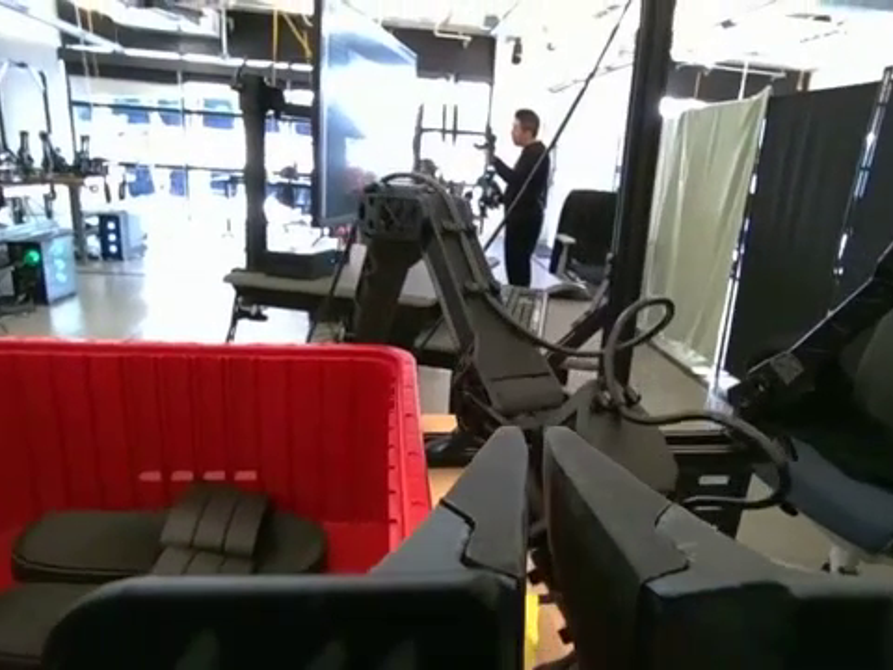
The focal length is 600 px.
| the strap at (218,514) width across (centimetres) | 9 |
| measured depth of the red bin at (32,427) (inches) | 23 |
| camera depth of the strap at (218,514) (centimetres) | 57 |
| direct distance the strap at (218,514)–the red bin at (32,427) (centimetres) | 21 |
